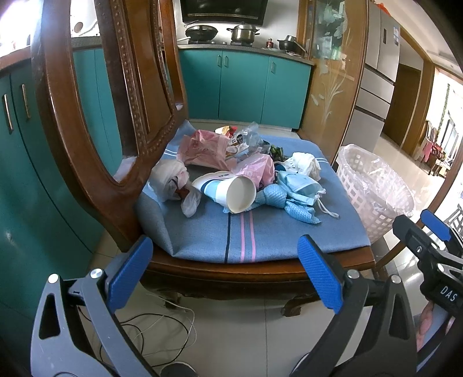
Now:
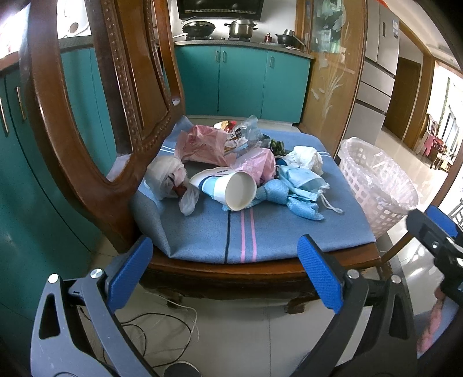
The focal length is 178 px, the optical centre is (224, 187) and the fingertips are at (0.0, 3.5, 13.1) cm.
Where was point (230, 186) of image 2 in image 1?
[231, 190]
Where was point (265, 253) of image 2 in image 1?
[264, 254]
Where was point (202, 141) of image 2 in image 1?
[204, 146]
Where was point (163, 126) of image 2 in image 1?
[167, 130]
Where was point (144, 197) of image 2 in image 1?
[148, 198]
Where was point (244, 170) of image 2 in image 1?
[245, 174]
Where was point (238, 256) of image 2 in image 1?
[238, 257]
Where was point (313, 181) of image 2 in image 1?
[311, 186]
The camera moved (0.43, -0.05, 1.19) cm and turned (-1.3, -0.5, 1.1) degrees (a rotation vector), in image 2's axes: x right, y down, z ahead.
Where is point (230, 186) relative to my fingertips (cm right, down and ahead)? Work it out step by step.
Match in image 1: (231, 190)
Lens distortion: small
Corrected for the turn = (231, 190) rotated by (1.3, 0.5, -1.1) degrees = (233, 186)
Disparity in x = 233 − 230 = 3 px, too small to triangulate
Depth by eye ≈ 22.3 cm
Right of the camera = (x − centre x) × depth ÷ focal length = (230 − 224) × 22.3 ÷ 178 = 0.8 cm
Down from the camera = (y − centre y) × depth ÷ focal length = (186 − 187) × 22.3 ÷ 178 = -0.1 cm
From the fingertips = (right, down, depth) − fingertips = (0.8, -0.1, 22.3) − (0.0, 3.5, 13.1) = (0.8, -3.6, 9.2) cm
Between the fingers? no
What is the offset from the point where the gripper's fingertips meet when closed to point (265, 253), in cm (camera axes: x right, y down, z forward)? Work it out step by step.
Match in image 1: (264, 254)
Lens distortion: small
Corrected for the turn = (264, 254) rotated by (1.3, 0.5, -1.1) degrees = (267, 249)
Disparity in y = 249 − 253 = -4 px, too small to triangulate
Depth by eye ≈ 20.9 cm
Right of the camera ≈ 5.2 cm
Down from the camera ≈ 8.3 cm
From the fingertips = (right, down, depth) − fingertips = (5.2, 8.3, 20.9) − (0.0, 3.5, 13.1) = (5.2, 4.8, 7.8) cm
Between the fingers? no
